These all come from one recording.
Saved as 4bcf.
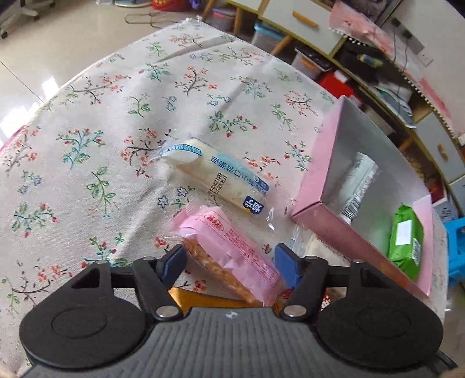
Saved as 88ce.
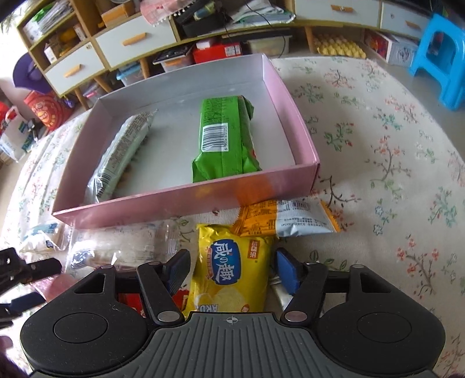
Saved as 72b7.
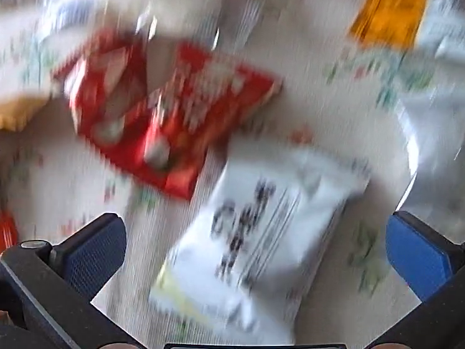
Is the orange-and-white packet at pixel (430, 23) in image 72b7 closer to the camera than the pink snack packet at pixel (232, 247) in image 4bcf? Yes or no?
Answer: No
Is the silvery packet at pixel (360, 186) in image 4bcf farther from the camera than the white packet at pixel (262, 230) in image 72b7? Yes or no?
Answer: Yes
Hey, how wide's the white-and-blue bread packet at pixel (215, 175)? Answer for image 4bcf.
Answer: 1.3 in
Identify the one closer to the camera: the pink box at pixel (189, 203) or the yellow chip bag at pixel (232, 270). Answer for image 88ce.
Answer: The yellow chip bag
